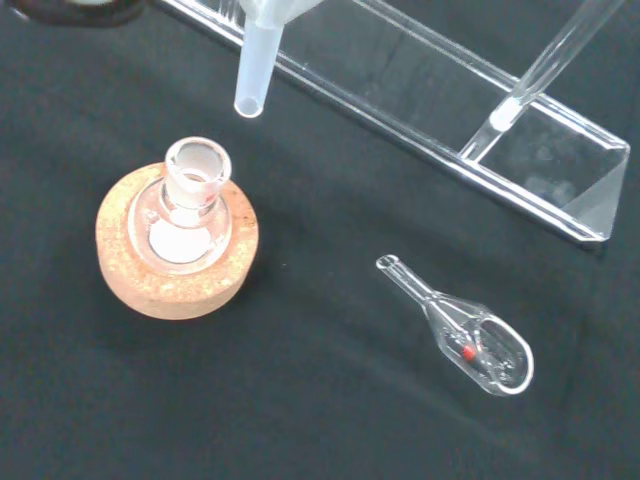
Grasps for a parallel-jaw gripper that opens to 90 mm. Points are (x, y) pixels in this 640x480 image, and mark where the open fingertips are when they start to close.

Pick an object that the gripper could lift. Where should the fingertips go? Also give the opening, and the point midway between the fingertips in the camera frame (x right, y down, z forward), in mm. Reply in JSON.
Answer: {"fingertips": [[141, 165], [249, 193]], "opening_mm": 50, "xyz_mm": [-58, -28, 280]}

